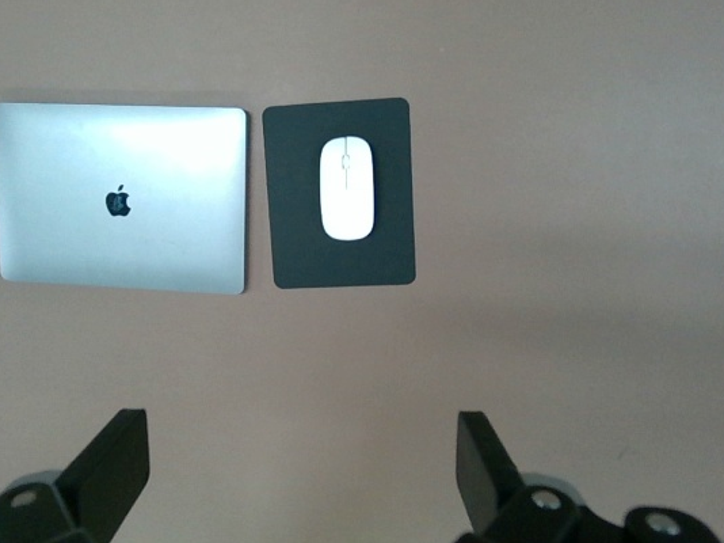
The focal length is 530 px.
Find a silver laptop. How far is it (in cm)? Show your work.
Position in the image: (118, 196)
Opposite edges: (116, 285), (120, 106)
Span in pixels = √((120 - 116)² + (285 - 106)²) = 179 px
Physical span ≈ 21.0 cm
Distance = focal length · physical span / span in pixels = 530 · 21.0 / 179 = 62.2 cm
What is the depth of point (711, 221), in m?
0.567
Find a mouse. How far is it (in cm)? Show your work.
Position in the image: (347, 155)
Opposite edges: (347, 136), (347, 240)
Span in pixels = 240 - 136 = 104 px
Physical span ≈ 11.5 cm
Distance = focal length · physical span / span in pixels = 530 · 11.5 / 104 = 58.6 cm
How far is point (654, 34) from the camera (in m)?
0.547
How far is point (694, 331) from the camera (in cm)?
58.4
